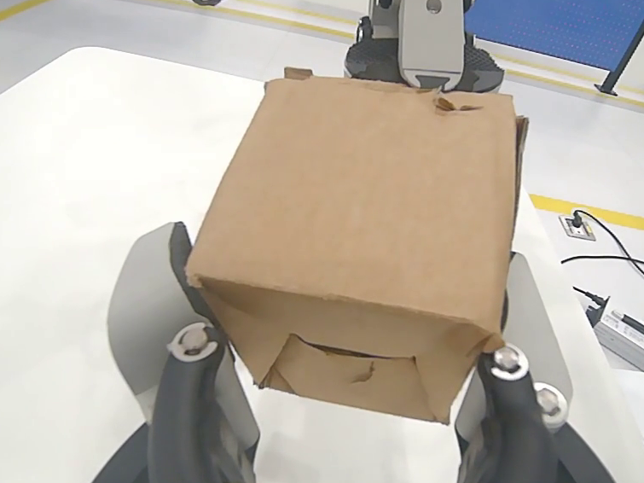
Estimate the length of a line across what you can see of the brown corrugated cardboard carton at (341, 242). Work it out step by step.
Physical size ≈ 7.0 cm
Edge pixels: (202, 225), (508, 263)
Size in pixels = √((508 − 202)² + (263 − 225)²) = 308 px
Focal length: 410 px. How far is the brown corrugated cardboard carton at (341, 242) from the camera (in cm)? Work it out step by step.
Distance from the camera = focal length × physical size ÷ size in pixels = 410 × 7.0 ÷ 308 = 9.3 cm
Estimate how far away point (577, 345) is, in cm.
33.3
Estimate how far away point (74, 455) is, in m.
0.196
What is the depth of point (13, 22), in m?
1.972
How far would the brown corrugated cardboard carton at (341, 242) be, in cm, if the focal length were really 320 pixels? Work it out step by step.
Distance from the camera = focal length × physical size ÷ size in pixels = 320 × 7.0 ÷ 308 = 7.3 cm
